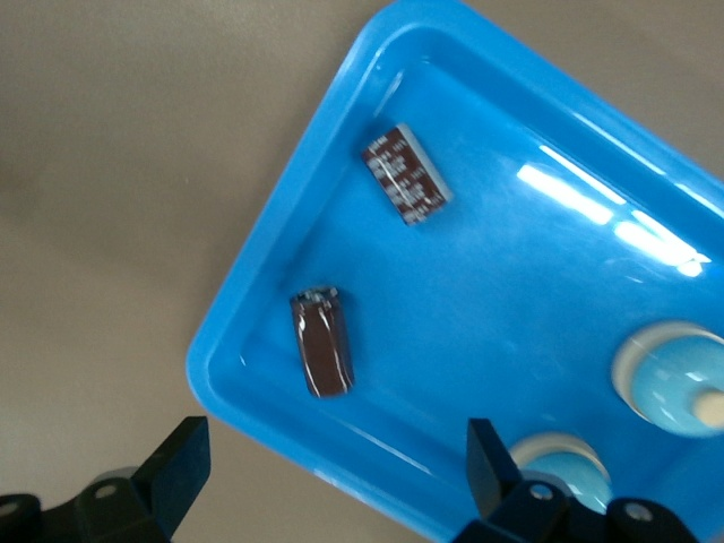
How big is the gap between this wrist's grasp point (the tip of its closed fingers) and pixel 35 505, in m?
0.092

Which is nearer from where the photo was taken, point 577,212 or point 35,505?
point 35,505

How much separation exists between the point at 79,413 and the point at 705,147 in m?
0.433

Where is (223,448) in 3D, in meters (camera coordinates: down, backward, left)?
(0.124, -0.315, 0.103)

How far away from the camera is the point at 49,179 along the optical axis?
0.267m

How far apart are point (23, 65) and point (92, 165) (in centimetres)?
6.3

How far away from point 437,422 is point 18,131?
31.7cm

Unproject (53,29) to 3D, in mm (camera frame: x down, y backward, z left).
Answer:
(-136, -241, 173)

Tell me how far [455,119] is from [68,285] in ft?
0.875

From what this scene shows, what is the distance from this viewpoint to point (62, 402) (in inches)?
12.44

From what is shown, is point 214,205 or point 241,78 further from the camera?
point 214,205

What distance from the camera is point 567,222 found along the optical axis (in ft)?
0.808

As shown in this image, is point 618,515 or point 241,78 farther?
point 241,78

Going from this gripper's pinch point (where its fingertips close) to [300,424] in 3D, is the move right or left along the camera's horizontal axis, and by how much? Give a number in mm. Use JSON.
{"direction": "left", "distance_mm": 32}

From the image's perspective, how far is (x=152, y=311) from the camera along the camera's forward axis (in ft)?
0.944

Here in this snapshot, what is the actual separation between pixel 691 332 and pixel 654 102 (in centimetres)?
13.0

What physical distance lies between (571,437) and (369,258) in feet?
0.583

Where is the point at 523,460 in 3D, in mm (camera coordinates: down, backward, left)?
(119, -280, -101)

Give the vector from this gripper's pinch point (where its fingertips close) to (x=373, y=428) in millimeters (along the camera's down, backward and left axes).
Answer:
(41, -133, -16)

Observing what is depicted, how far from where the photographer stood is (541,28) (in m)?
0.221

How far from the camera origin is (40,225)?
27.7 centimetres

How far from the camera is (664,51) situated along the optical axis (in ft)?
0.719

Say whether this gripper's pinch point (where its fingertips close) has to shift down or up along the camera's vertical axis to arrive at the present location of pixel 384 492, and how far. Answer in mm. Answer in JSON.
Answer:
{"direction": "down", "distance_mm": 76}

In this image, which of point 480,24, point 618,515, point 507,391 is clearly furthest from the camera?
point 507,391

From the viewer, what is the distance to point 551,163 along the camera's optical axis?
9.35 inches

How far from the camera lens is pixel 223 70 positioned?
0.788 ft

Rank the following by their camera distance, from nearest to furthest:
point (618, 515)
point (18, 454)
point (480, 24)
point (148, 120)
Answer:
point (618, 515) → point (480, 24) → point (148, 120) → point (18, 454)
